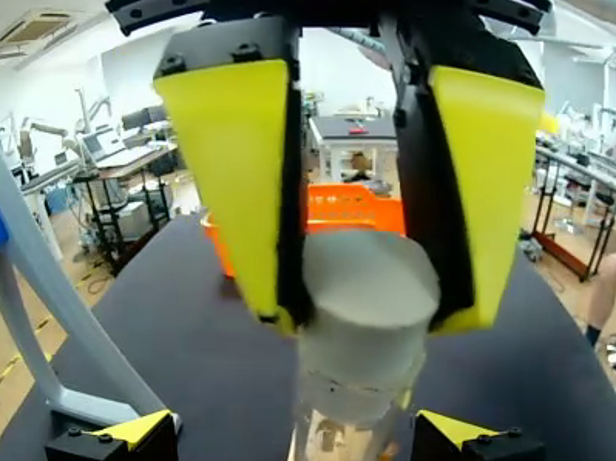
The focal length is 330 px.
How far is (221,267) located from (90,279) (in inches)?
81.86

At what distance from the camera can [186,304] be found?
39.8 cm

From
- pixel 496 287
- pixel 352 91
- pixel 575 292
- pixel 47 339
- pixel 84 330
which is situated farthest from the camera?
pixel 352 91

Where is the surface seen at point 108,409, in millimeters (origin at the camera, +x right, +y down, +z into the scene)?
(-188, 159, 230)

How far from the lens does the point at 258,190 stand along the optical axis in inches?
2.88

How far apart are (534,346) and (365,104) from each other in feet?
12.260

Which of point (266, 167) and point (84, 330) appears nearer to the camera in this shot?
point (266, 167)

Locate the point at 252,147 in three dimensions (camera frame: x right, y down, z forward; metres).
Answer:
(-0.013, -0.020, 0.074)

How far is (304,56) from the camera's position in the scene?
15.015 ft

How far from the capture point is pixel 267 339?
336mm

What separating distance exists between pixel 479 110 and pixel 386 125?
87.80 inches

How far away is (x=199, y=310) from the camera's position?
38.6cm

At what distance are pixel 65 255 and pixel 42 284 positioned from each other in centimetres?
304.1

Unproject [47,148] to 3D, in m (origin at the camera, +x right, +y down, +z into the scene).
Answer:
(-3.791, -1.467, 3.652)

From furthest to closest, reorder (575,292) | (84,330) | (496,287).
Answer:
(575,292), (84,330), (496,287)

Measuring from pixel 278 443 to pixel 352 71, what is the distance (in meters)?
5.223

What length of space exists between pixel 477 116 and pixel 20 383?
6.516ft

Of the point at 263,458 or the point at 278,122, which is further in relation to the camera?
the point at 263,458

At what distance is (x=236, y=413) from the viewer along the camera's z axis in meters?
0.248

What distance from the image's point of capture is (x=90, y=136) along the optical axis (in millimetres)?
1766

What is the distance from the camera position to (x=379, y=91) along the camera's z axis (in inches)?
188.38

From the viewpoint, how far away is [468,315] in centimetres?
7.2

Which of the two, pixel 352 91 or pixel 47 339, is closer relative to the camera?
pixel 47 339
